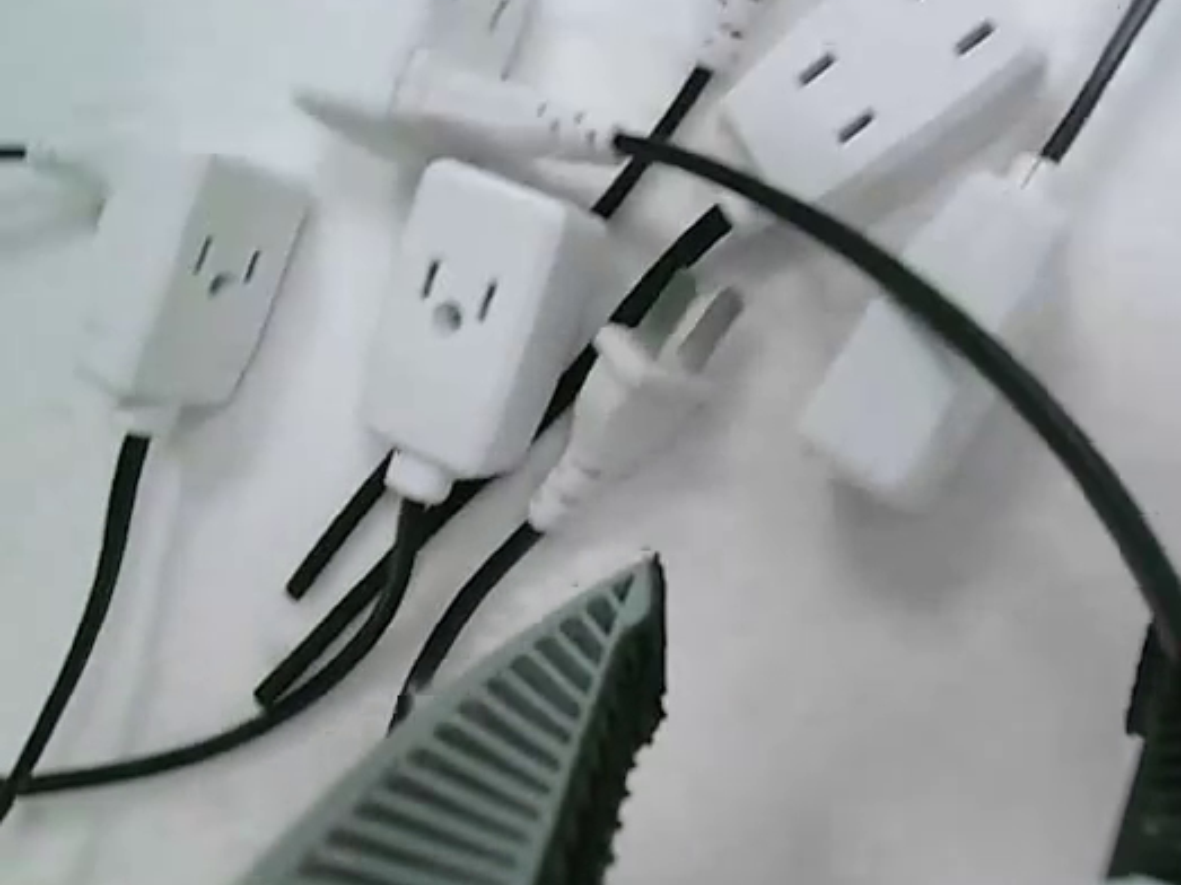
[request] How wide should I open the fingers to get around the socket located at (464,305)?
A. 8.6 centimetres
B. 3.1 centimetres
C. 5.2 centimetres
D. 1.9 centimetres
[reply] B
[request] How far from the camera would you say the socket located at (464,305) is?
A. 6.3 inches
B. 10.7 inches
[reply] A
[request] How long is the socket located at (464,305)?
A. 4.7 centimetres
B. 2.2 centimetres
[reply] A
